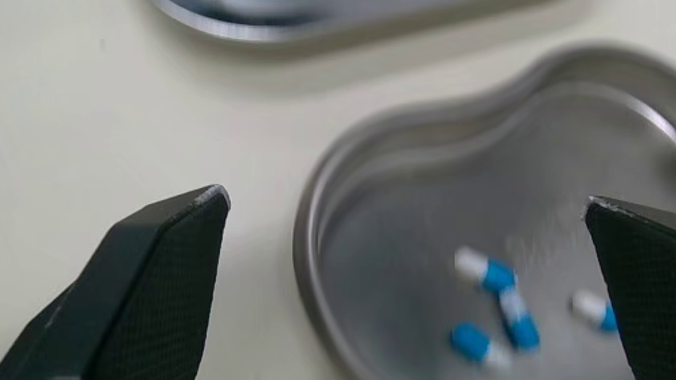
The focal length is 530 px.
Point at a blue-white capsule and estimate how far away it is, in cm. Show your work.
Location: (468, 339)
Edges: (453, 329), (507, 369)
Size in the image = sqrt((507 - 453)**2 + (369 - 329)**2) = 67 px
Actual size ~ 2.0 cm
Depth = focal length * actual size / size in the image = 530 * 2.0 / 67 = 15.8 cm
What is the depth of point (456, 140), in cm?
18.6
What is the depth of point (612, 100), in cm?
21.0
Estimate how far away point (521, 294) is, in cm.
16.8
